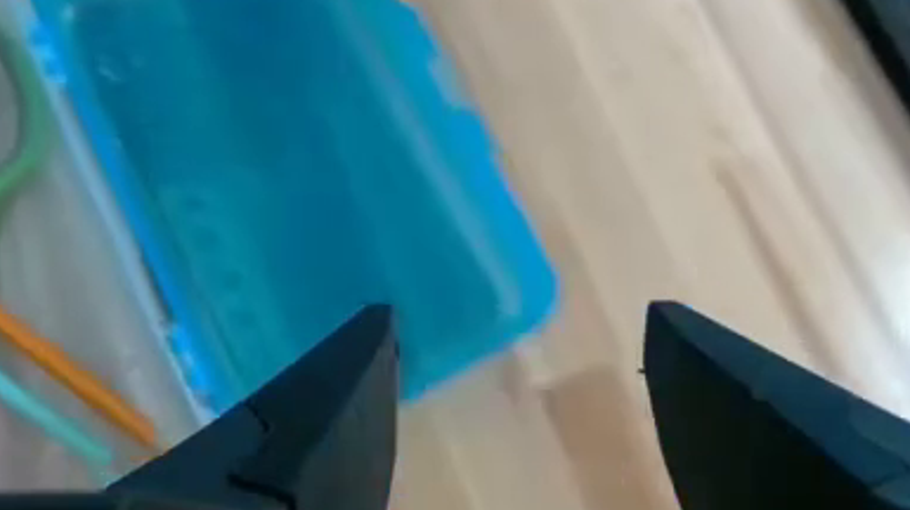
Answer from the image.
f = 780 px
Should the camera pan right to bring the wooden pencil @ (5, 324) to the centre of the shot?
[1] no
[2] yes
1
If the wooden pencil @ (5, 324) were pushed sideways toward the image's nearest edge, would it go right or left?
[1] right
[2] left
2
